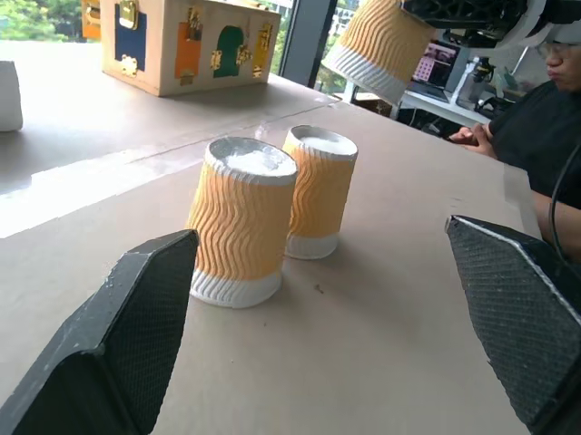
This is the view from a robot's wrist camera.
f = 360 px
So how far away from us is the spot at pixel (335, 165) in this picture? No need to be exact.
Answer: About 10 inches
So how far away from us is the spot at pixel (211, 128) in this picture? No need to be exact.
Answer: About 18 inches
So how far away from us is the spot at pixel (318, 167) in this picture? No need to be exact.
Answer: About 10 inches
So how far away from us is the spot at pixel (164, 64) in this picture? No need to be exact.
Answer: About 19 inches
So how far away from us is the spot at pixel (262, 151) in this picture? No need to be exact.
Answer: About 8 inches
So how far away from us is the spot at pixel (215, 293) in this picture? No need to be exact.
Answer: About 8 inches
